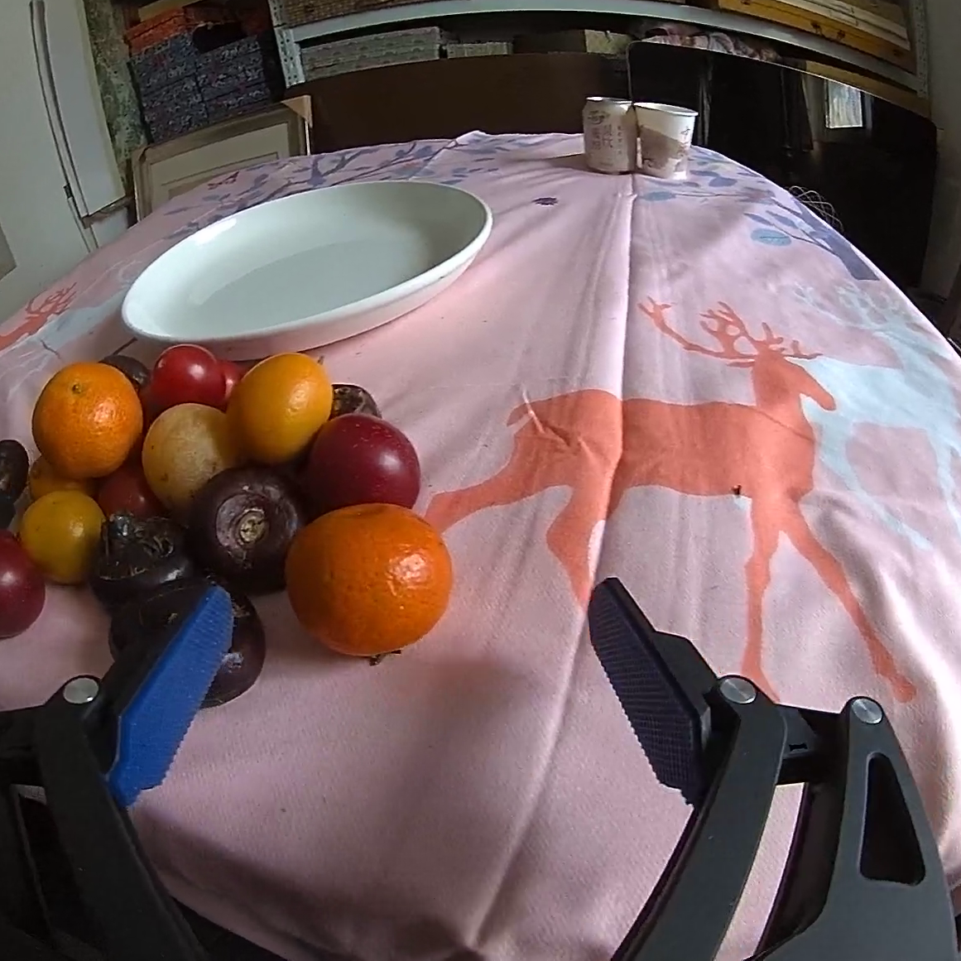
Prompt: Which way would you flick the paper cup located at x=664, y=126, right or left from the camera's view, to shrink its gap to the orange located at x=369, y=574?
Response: left

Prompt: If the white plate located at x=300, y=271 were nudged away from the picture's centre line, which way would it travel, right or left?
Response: left

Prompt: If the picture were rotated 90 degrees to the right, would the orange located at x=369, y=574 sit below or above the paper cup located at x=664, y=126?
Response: above

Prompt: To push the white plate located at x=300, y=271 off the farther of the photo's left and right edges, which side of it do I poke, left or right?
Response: left

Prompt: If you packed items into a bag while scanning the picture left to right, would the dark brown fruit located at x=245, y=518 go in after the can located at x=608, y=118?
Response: no

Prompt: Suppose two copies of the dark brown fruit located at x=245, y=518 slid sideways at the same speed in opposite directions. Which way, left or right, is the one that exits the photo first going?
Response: left

